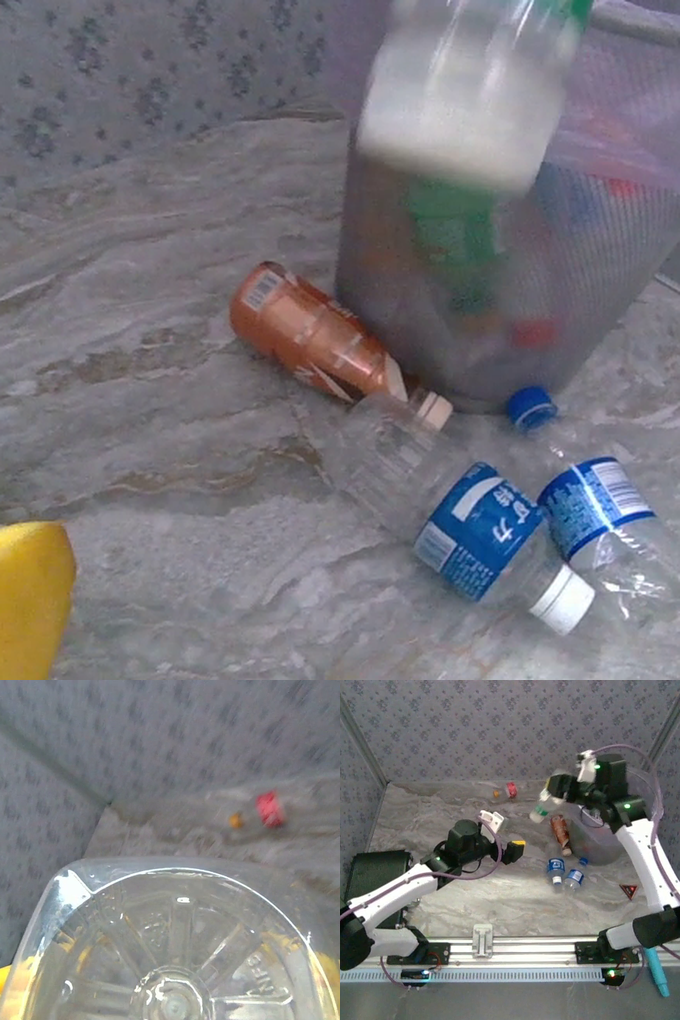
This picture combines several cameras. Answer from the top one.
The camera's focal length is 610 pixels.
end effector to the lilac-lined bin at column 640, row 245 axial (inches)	10
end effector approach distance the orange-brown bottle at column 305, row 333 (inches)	11
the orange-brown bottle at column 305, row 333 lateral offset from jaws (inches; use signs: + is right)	-2
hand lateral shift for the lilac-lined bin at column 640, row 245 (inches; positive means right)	+6
